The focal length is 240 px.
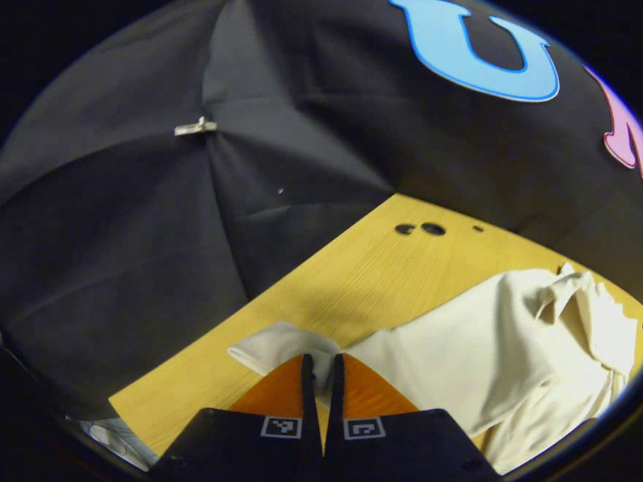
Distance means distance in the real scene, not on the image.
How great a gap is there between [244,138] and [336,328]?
538mm

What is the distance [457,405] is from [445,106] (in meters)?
0.533

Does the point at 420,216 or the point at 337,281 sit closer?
the point at 337,281

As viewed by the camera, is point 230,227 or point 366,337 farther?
point 230,227

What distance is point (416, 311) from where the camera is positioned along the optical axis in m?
0.256

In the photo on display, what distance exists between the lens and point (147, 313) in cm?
48.9

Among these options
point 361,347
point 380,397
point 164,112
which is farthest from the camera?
point 164,112

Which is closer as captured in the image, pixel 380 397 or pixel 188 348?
pixel 380 397

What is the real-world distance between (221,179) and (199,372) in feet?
1.684

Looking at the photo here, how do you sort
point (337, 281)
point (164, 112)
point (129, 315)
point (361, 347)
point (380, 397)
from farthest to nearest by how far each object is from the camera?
1. point (129, 315)
2. point (164, 112)
3. point (337, 281)
4. point (361, 347)
5. point (380, 397)

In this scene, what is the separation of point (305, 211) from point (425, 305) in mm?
458

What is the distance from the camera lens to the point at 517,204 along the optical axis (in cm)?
37.3

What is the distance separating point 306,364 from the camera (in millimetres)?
116

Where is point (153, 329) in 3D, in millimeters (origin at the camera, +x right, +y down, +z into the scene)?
(-497, 287, 508)

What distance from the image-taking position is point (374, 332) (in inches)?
9.26

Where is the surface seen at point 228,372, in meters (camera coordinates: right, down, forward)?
(-0.098, 0.152, 0.190)

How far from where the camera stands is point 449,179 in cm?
45.8

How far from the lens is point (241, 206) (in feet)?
1.959

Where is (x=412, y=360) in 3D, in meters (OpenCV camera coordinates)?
(0.091, 0.135, 0.193)

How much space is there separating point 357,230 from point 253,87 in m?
0.496

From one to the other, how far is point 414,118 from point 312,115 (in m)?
0.259

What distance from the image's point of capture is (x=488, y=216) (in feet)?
1.469

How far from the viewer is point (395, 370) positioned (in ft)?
0.599
